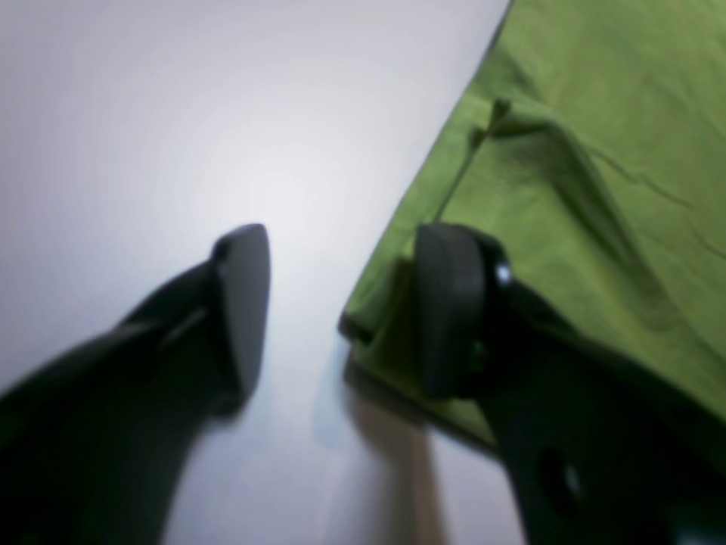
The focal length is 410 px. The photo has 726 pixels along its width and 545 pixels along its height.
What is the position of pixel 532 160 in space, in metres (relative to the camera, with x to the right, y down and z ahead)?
(0.059, -0.039, 0.147)

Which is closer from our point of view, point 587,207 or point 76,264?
point 76,264

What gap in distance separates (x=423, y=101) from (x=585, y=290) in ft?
0.303

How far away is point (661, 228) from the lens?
0.593ft

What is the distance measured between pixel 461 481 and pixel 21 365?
0.126 metres

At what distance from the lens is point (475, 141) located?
0.159m

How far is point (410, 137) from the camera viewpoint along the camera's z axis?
156mm

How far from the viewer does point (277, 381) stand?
4.61 inches

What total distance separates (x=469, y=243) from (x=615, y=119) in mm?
152

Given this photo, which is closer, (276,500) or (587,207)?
(276,500)

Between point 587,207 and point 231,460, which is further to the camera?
point 587,207

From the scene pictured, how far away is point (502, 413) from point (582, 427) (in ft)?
0.069

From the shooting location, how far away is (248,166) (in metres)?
0.133

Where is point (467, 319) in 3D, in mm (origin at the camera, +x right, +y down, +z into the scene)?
(21, 10, 83)

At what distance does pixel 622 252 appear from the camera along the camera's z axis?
6.06 inches

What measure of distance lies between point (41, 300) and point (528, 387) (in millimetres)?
120

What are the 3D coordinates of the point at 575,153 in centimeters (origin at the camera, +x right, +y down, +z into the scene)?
(7.3, -4.1, 14.4)

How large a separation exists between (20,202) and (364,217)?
0.100 m

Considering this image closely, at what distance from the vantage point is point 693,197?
19.3 centimetres

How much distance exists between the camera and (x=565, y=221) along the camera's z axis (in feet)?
0.495

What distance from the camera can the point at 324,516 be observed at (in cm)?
11.1
